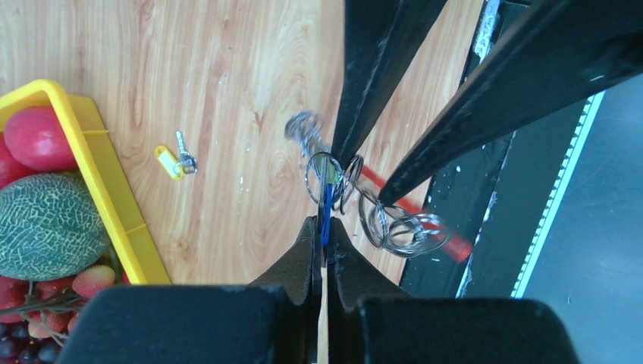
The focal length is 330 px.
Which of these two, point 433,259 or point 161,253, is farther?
point 161,253

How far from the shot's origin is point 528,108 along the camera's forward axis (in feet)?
0.225

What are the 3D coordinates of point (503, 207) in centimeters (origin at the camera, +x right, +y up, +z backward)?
(18.7, -2.4, -34.7)

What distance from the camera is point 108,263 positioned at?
0.400m

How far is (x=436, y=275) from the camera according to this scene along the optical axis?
37.5cm

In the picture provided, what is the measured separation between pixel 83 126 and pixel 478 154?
439mm

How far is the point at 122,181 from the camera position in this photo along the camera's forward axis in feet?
1.339

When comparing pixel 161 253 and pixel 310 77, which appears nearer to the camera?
pixel 310 77

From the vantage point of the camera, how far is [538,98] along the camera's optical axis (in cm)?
6.6

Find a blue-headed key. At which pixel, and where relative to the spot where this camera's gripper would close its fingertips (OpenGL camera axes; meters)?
(325, 205), offset (0.001, 0.011, 0.038)

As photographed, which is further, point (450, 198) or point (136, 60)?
point (136, 60)

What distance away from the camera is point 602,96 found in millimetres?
313

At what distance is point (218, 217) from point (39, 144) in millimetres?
202

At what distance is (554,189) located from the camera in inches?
13.22

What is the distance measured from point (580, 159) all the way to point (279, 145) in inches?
12.40

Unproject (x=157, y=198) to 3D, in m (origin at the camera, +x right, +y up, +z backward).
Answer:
(-0.218, -0.017, -0.418)

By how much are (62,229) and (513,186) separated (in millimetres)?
471

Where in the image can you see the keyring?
[402, 227]

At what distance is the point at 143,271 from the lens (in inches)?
15.49
